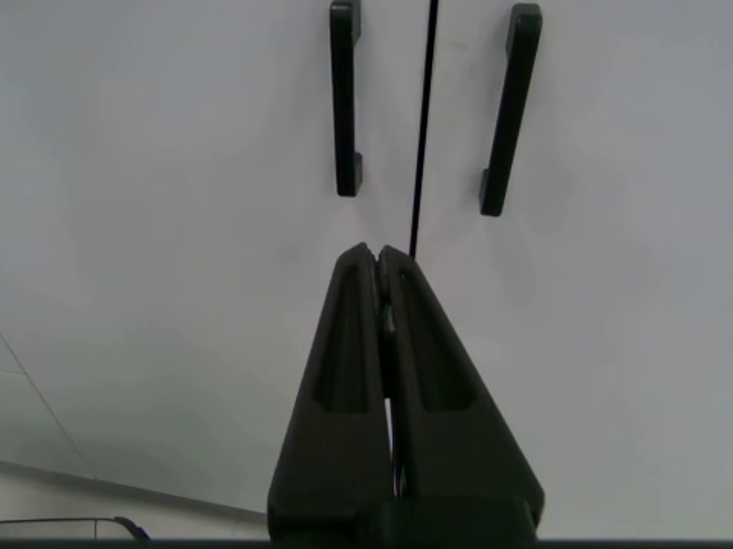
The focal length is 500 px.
| distance camera to point (576, 356) | 32 centimetres |
| point (9, 485) range from camera | 71 centimetres |
| point (57, 346) vs point (310, 293) depth delta | 10 centimetres |
